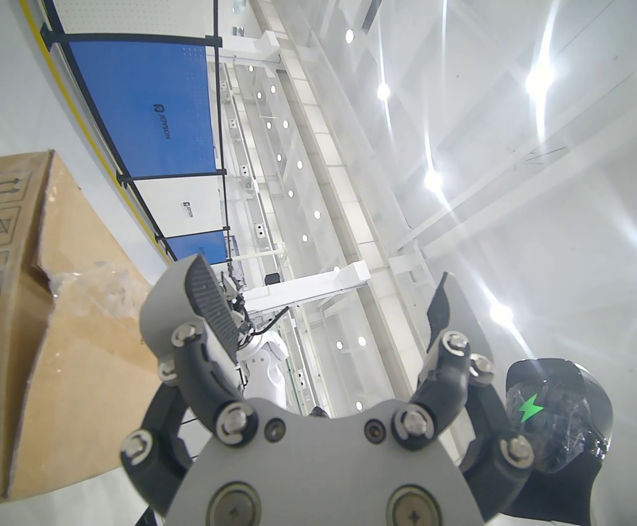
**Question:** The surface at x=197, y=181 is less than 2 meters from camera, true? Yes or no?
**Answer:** no

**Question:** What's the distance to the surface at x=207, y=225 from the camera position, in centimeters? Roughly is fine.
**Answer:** 389 centimeters

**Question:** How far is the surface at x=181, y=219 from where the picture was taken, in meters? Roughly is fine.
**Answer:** 3.51 meters

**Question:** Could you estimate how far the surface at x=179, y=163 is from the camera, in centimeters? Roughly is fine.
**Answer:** 262 centimeters

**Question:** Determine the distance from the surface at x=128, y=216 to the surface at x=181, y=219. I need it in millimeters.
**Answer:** 861 millimeters

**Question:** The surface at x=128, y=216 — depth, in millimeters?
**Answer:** 2661 millimeters

